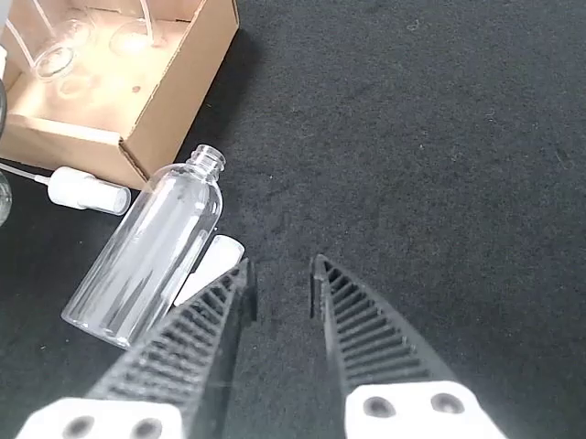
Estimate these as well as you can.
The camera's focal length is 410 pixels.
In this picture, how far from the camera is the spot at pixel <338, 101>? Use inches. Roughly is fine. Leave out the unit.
10
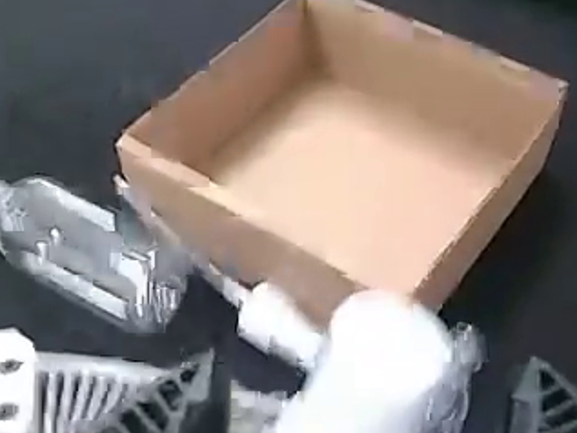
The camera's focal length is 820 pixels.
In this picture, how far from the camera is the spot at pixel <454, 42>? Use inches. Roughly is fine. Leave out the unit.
15
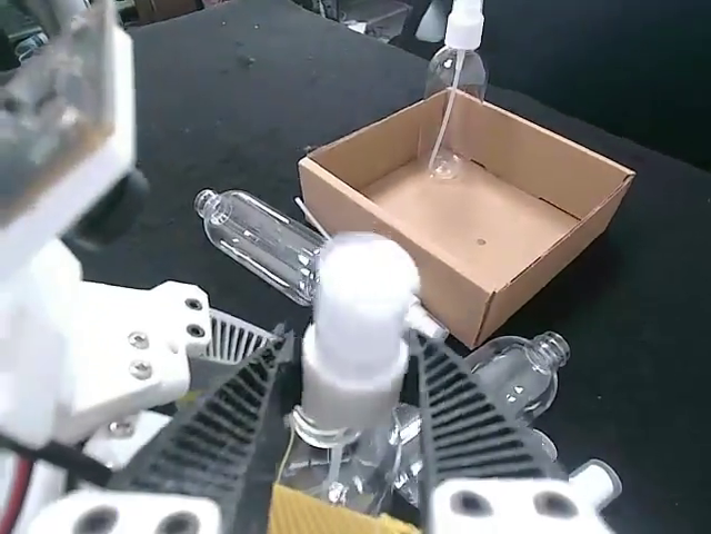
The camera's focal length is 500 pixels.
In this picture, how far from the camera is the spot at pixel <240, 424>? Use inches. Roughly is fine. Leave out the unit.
4
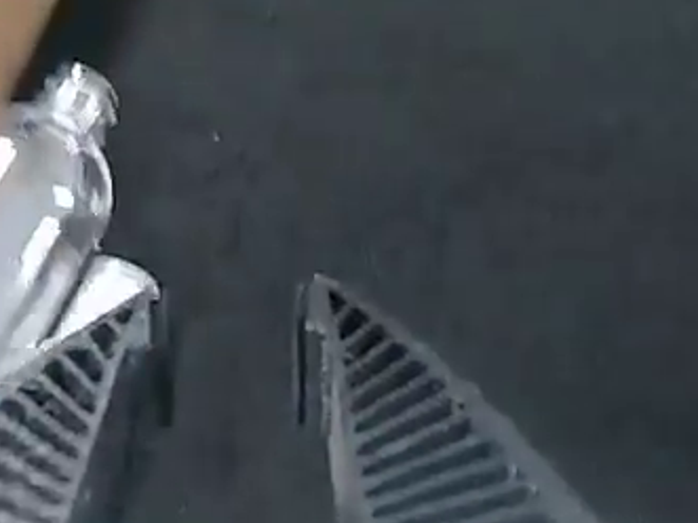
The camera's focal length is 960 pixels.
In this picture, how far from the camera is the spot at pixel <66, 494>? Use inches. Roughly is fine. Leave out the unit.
4
